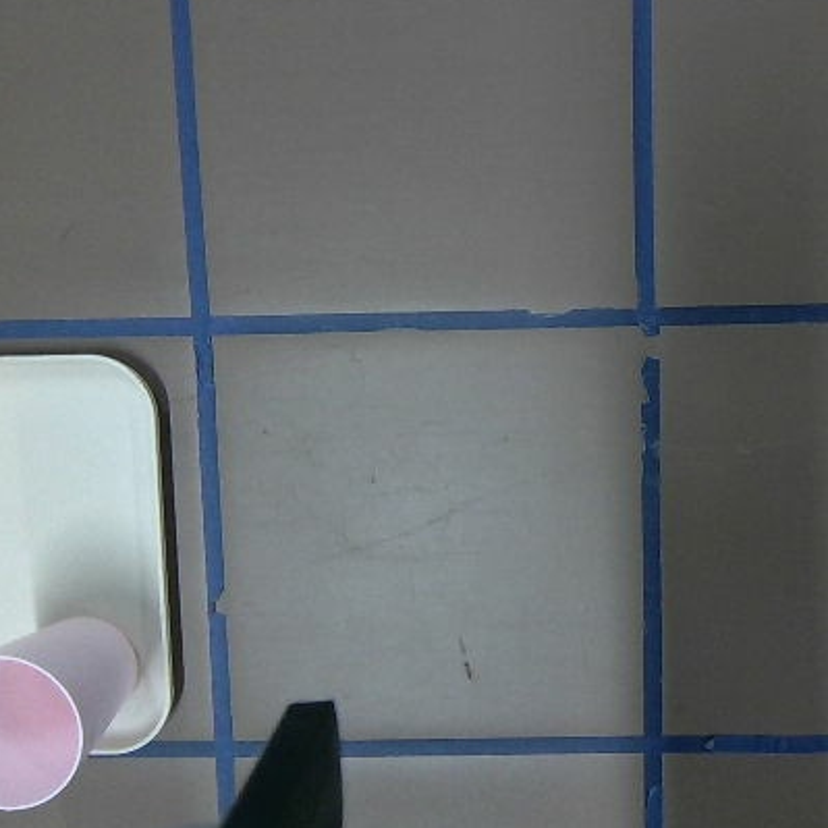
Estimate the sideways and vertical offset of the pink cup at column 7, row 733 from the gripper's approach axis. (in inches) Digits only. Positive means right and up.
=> (-11.1, -6.0)
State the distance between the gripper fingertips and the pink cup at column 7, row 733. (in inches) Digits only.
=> 17.0
